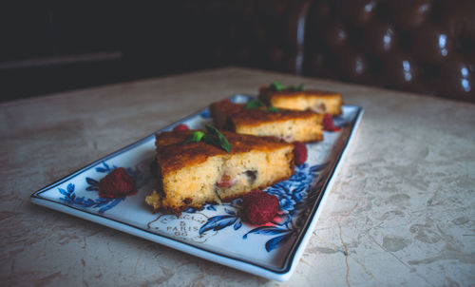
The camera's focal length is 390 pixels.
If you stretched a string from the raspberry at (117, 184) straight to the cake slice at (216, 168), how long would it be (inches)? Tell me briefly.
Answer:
Straight line: 2.5 in.
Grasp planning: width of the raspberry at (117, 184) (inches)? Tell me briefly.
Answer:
0.9 in wide.
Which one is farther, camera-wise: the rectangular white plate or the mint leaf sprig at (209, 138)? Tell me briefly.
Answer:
Probably the mint leaf sprig.
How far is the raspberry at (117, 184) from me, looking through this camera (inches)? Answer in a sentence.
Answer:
Its depth is about 9.5 in.
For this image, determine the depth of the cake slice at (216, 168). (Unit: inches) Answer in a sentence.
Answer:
It's 9.9 in away.
